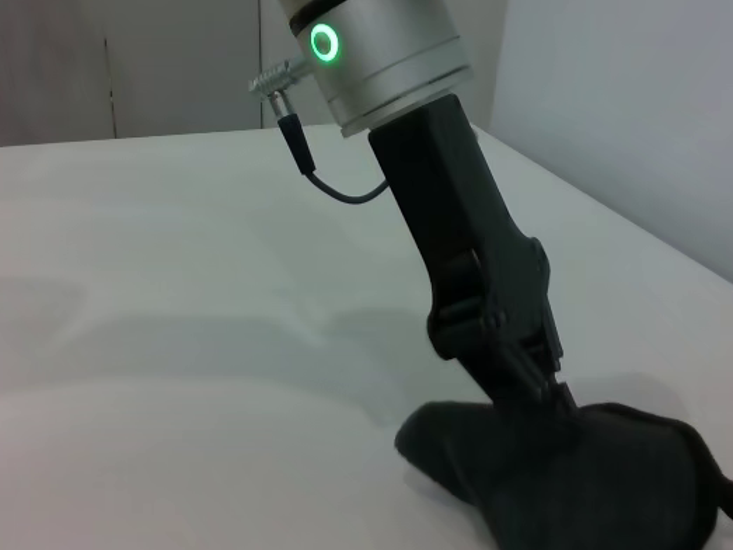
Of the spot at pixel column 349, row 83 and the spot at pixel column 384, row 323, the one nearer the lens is the spot at pixel column 349, row 83.
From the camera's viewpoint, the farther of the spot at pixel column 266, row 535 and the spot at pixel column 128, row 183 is the spot at pixel column 128, row 183.
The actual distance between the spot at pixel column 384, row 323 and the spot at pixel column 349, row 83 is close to 21 centimetres.
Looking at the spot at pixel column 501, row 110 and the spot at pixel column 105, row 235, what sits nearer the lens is the spot at pixel column 105, row 235.
